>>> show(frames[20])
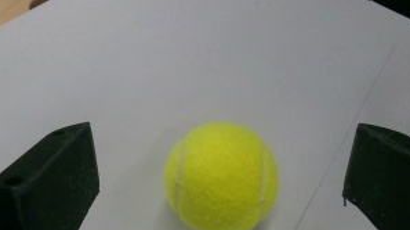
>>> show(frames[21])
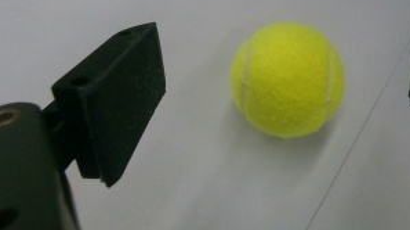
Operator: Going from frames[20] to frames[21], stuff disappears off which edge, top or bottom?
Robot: top
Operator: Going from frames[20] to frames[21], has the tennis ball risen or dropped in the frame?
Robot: risen
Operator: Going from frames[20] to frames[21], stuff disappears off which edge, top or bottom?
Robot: top
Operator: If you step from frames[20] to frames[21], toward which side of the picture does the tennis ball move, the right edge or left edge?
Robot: right edge
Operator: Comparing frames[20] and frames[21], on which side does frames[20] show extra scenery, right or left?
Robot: right
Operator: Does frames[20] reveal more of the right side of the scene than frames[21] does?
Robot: yes
